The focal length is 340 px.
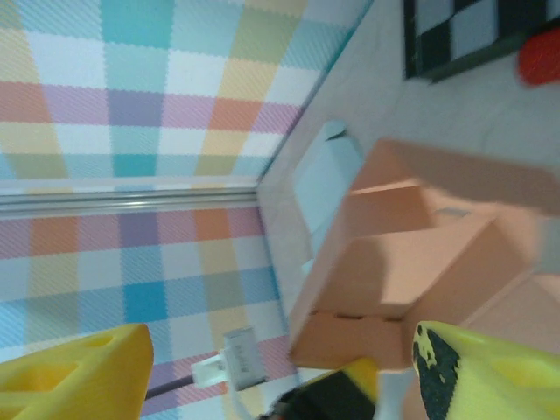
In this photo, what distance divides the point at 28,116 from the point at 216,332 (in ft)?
1.803

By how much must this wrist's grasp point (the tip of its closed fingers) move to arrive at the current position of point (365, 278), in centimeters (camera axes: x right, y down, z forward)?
(6.4, 1.4, 15.9)

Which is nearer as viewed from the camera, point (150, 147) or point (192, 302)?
point (150, 147)

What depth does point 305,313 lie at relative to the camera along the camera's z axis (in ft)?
0.792

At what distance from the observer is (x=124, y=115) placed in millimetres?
597

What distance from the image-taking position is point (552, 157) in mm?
285

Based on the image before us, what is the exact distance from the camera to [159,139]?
2.209ft

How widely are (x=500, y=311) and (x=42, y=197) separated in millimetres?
848

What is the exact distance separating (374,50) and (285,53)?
0.480ft

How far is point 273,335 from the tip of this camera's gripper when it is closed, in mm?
765

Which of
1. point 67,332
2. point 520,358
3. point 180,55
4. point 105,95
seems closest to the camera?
point 520,358

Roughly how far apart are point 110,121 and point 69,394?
0.626 meters

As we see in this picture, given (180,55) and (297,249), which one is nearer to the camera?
(180,55)

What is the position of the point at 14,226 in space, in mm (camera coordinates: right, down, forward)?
(-557, 32, 724)

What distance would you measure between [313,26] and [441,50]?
0.796 feet

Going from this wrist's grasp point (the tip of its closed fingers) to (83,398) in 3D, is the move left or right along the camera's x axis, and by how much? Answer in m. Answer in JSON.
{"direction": "left", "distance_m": 0.037}

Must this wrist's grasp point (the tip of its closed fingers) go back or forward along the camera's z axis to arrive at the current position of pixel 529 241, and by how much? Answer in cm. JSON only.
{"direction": "forward", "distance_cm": 9.2}

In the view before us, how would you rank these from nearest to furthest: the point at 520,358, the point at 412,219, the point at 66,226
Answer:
the point at 520,358 → the point at 412,219 → the point at 66,226

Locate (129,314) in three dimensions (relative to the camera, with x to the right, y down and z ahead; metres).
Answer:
(-0.311, 0.220, 0.728)

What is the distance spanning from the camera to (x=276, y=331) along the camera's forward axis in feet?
2.688

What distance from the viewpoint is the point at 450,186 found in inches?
6.89

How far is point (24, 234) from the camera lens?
2.377 feet

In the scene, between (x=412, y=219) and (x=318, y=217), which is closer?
(x=412, y=219)

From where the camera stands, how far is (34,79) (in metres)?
0.492

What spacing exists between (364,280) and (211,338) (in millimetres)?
598

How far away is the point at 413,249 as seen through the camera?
0.768 ft

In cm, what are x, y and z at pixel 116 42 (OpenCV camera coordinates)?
(-21.9, -23.3, 46.9)
